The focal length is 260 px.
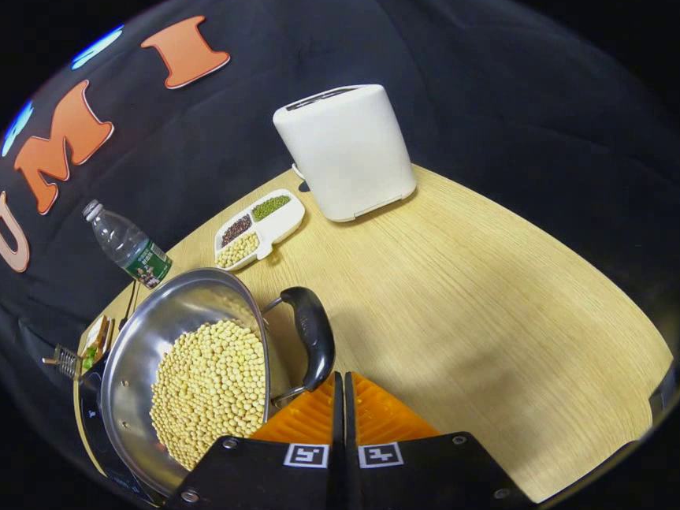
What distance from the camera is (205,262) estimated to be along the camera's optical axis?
1.217 ft

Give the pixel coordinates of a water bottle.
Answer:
[128, 244]

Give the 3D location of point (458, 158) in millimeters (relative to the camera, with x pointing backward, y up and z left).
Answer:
(-602, 311, -328)

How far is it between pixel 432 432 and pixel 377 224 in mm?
231

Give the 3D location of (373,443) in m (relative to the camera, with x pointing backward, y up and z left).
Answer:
(-0.067, -0.077, -0.012)

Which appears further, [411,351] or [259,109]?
[259,109]

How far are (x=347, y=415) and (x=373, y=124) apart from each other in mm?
246

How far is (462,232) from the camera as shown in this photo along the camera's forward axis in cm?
21.6

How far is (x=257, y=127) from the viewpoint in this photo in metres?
0.501

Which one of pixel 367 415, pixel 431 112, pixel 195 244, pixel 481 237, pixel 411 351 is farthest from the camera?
pixel 431 112

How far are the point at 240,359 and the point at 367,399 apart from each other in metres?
0.146

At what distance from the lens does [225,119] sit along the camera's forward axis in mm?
457

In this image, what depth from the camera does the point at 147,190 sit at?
45.4cm

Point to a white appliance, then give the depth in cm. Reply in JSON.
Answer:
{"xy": [347, 151], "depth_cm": 21.9}

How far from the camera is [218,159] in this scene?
0.504 m

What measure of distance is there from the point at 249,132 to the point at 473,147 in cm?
56.4

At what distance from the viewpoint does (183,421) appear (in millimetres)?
160

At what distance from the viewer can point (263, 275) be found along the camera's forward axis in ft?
0.937

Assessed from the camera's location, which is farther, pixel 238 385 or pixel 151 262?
pixel 151 262

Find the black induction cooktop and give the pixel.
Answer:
(89, 407)

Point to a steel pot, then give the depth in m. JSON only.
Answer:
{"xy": [141, 356], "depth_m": 0.220}
